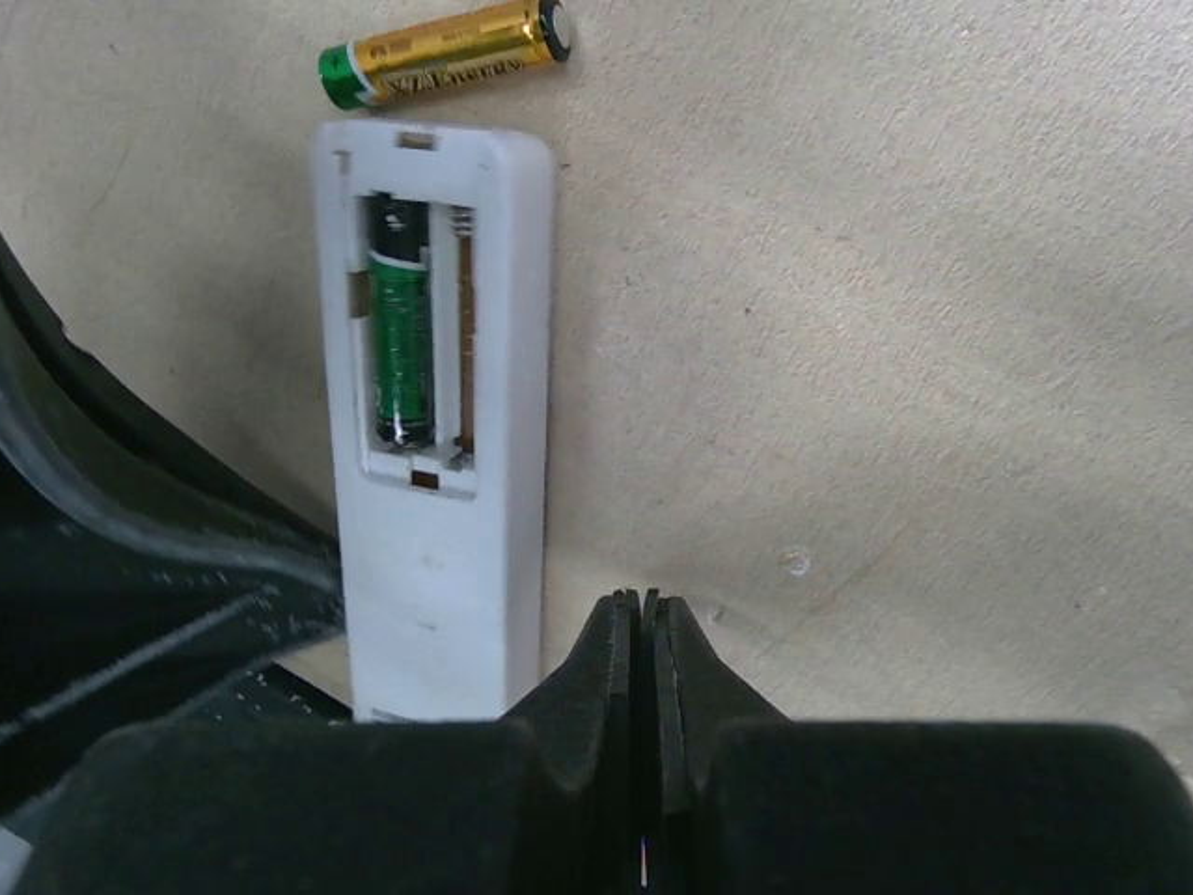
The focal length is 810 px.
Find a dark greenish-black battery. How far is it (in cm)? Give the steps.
Location: (396, 219)
Endpoints: (396, 197), (405, 447)
Span in pixels = √((405 − 396)² + (447 − 197)²) = 250 px
Physical span ≈ 4.3 cm
Distance = focal length × physical span ÷ span in pixels = 810 × 4.3 ÷ 250 = 13.9 cm
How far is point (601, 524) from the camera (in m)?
0.163
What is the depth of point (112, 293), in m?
0.175
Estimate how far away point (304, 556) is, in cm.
14.9
